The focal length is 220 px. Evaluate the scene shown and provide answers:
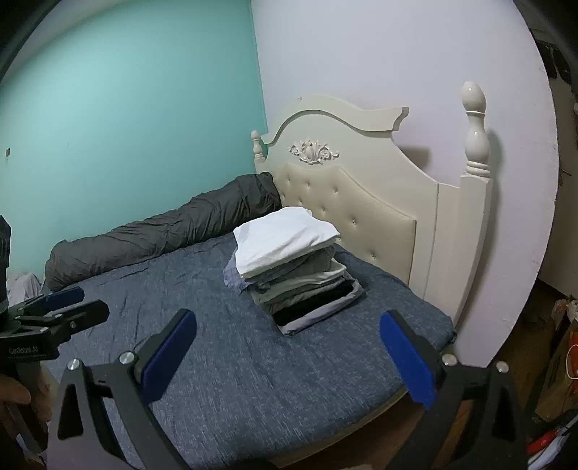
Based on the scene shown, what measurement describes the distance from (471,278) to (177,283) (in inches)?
44.50

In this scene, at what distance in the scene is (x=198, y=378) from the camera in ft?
1.61

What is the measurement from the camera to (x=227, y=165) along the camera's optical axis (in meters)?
1.49

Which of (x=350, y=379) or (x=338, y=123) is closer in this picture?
(x=350, y=379)

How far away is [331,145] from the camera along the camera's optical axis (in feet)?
2.60

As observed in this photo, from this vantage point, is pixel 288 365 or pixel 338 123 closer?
pixel 288 365

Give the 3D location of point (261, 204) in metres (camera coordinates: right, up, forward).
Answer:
(-0.152, 0.266, 1.321)

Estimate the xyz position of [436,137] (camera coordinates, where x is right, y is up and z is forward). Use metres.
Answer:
(0.438, 0.327, 0.482)

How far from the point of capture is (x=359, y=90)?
658mm

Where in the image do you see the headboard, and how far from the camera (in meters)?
(361,174), 0.713 meters

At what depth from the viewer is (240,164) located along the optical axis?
1.53m

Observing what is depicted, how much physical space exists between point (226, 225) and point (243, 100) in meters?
0.94

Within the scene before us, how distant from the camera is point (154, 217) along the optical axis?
129.4 centimetres

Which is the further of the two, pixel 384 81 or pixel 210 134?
pixel 210 134

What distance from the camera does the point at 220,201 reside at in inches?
51.80

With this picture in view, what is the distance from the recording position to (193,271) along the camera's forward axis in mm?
1028

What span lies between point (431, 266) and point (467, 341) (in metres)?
0.34

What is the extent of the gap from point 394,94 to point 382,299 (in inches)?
26.26
